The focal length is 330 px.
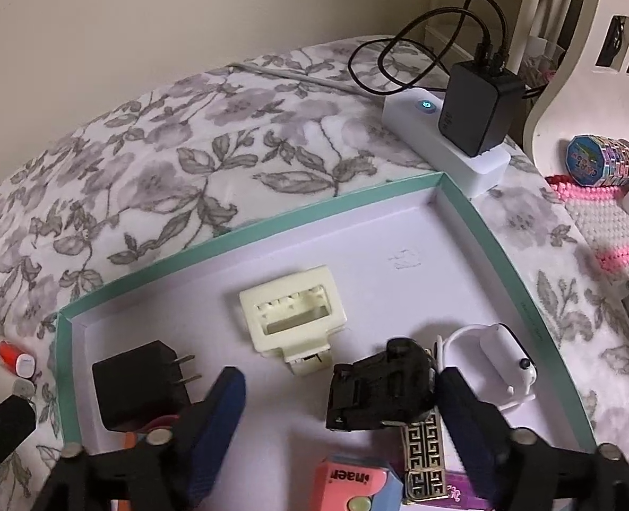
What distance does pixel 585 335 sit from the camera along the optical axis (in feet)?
0.541

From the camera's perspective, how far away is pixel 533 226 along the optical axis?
214 millimetres

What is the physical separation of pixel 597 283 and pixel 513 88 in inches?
6.37

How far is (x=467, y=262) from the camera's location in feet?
0.656

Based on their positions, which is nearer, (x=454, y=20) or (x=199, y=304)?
(x=199, y=304)

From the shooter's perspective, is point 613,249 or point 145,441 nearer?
point 145,441

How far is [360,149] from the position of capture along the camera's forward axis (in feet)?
0.862

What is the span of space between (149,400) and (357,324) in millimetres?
126

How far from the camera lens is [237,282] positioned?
20.6 cm

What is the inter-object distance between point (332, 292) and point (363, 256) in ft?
0.167

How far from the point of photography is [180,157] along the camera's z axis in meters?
0.278

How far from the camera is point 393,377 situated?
0.113 metres

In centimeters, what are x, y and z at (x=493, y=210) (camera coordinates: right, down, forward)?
(13.7, -3.8, 22.3)

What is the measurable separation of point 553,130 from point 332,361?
30.6 cm

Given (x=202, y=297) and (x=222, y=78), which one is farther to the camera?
(x=222, y=78)

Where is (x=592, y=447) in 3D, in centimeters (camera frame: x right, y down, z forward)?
(15.5, 10.4, 10.7)

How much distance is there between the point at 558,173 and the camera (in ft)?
0.856

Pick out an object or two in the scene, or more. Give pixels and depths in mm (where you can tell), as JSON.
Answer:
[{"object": "teal-rimmed white tray", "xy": [255, 236], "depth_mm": 199}, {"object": "black adapter", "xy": [478, 103], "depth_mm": 179}, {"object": "cream clip", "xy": [295, 315], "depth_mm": 169}, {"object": "gold-patterned bar", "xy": [425, 459], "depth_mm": 122}, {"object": "white power strip", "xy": [446, 146], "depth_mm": 224}, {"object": "white plastic basket", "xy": [621, 29]}]
